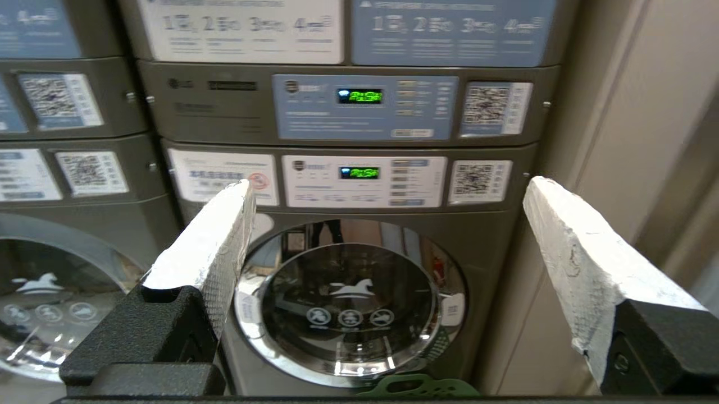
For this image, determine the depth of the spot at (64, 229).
The camera is 73.6 cm from the spot at (64, 229).

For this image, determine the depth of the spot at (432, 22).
The camera is 51.5 cm from the spot at (432, 22).

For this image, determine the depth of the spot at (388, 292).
The camera is 83.8 cm from the spot at (388, 292).

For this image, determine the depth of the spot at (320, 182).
The camera is 65.8 cm from the spot at (320, 182).

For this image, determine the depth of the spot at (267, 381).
The camera is 100.6 cm from the spot at (267, 381).

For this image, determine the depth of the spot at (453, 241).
The camera is 75.3 cm from the spot at (453, 241).

